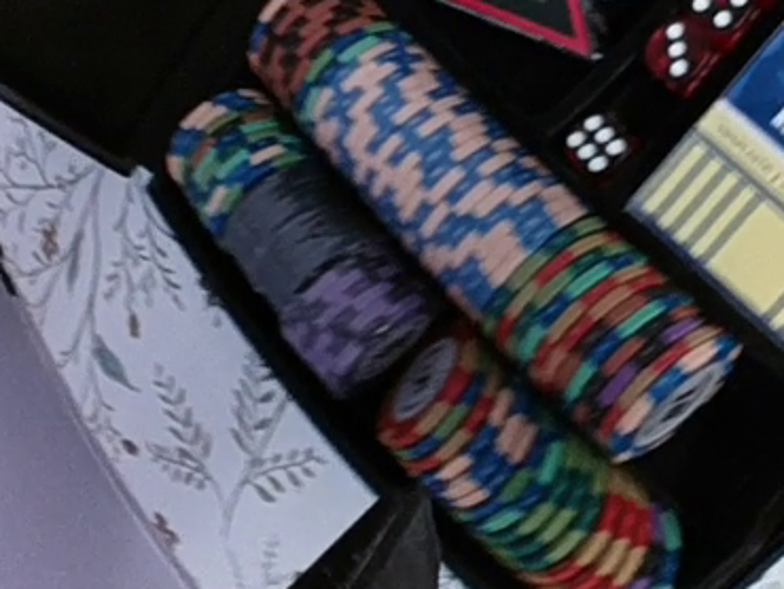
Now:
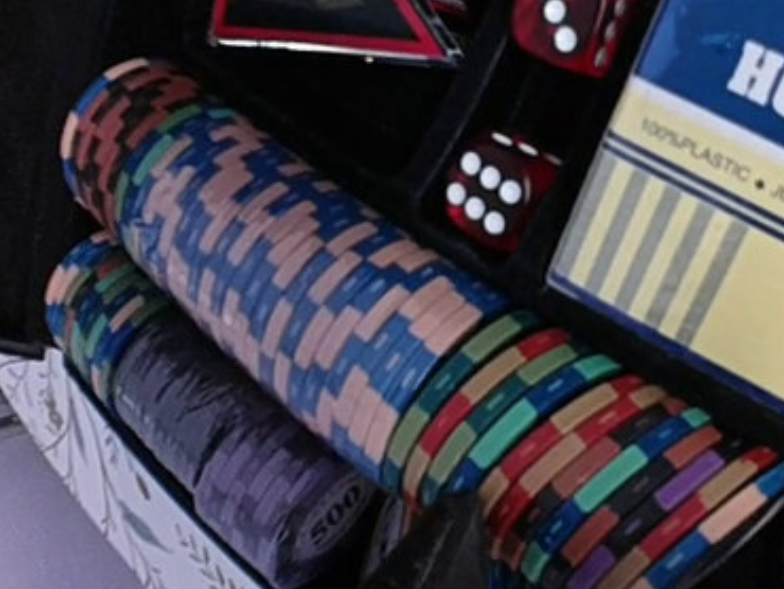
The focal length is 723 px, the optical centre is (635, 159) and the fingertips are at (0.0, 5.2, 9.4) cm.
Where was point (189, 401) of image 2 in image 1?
[312, 230]
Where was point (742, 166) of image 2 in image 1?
[768, 165]
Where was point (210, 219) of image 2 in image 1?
[405, 102]
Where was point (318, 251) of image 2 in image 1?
[486, 145]
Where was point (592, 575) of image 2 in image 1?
[618, 385]
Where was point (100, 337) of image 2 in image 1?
[237, 166]
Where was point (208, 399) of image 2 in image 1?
[329, 233]
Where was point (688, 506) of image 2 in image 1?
[677, 345]
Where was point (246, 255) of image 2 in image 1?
[433, 133]
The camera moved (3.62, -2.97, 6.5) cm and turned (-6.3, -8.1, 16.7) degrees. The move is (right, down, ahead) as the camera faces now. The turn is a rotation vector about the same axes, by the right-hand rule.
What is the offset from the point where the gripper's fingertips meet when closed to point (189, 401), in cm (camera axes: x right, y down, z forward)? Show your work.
Same point in image 1: (312, 230)
Lens distortion: too large to triangulate
Depth: about 11.9 cm
Right of the camera: about -8.8 cm
Down from the camera: about 4.8 cm
Offset = (right, down, depth) - fingertips = (-8.8, 4.8, 11.9) - (0.0, 5.2, 9.4) = (-8.8, -0.4, 2.5) cm
Would the fingertips close on that exact spot? no
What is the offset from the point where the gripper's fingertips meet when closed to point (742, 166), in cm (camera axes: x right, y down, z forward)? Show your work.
Same point in image 1: (768, 165)
Lens distortion: small
Corrected for the turn = (768, 165) rotated by (6.3, 8.1, -16.7) degrees = (861, 29)
Disparity in y = 29 - 166 = -137 px
Pixels from centre = 29 - 159 = -130 px
Depth = (focal length * move down - pixels from centre * move ahead) / disparity = (723 * (-2.97) - (-130) * 6.5) / (-137) = (-2147.31 - (-845)) / (-137) = -1302.31 / (-137) = 9.5 cm
Right of the camera = (x - centre x) * depth / focal length = (742 - 635) * 9.5 / 723 = 1.4 cm
Down from the camera = (y - centre y) * depth / focal length = (166 - 159) * 9.5 / 723 = 0.1 cm
Offset = (right, down, depth) - fingertips = (1.4, 0.1, 9.5) - (0.0, 5.2, 9.4) = (1.4, -5.1, 0.1) cm
Would the fingertips close on that exact spot? no
